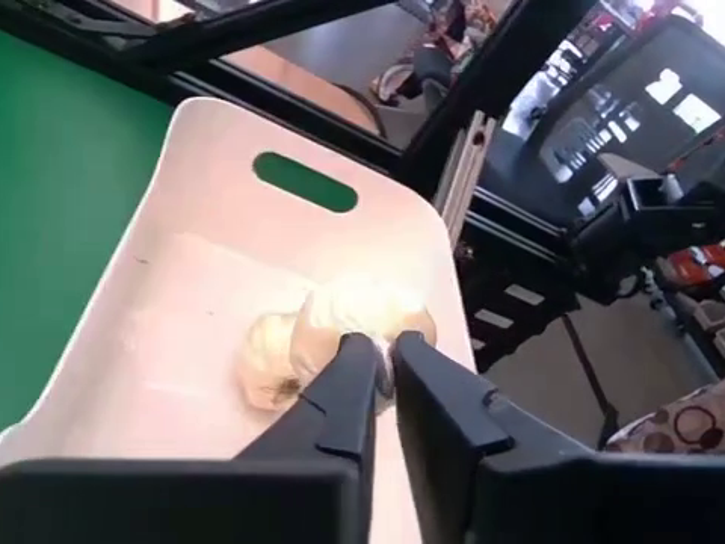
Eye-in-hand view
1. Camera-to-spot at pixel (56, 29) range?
30.3cm
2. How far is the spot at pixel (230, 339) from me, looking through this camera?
24.3cm
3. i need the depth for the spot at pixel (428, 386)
7.8cm
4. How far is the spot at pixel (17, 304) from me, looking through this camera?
19.6cm
